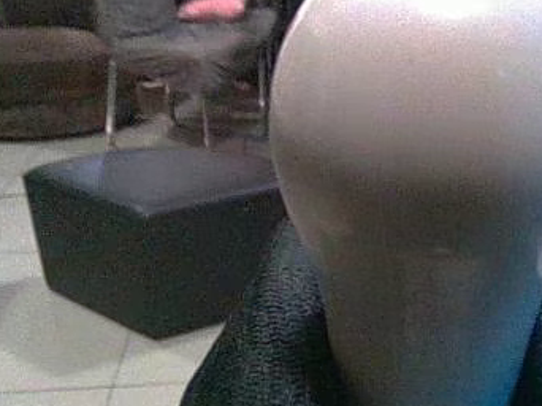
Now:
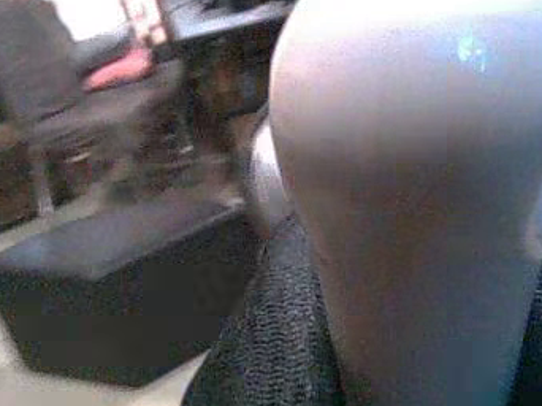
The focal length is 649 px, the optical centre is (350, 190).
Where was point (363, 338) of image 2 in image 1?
on the gripper
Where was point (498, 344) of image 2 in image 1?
on the gripper
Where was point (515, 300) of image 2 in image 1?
on the gripper
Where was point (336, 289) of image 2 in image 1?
on the gripper
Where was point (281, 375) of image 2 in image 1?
on the gripper
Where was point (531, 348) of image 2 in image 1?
on the gripper
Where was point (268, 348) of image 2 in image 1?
on the gripper
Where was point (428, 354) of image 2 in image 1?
on the gripper
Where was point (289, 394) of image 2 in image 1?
on the gripper
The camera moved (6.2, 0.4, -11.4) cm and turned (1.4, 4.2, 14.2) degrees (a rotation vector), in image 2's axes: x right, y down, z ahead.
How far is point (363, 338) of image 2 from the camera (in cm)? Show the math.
Match in image 1: it moves with the camera, so can't triangulate
Depth ≈ 5.9 cm
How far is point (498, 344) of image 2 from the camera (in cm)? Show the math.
Match in image 1: it moves with the camera, so can't triangulate
Depth ≈ 5.7 cm
